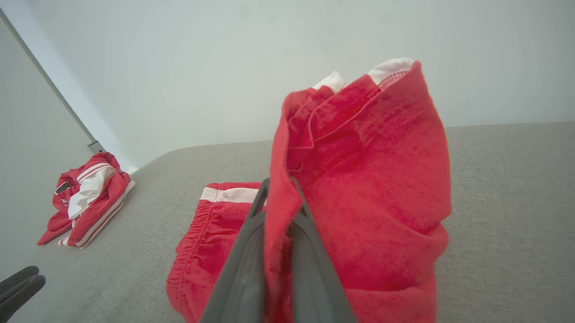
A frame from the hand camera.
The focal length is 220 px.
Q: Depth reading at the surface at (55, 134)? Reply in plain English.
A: That's 80 centimetres.
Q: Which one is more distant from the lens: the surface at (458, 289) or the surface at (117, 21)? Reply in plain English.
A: That's the surface at (117, 21).
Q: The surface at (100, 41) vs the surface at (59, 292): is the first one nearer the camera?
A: Nope
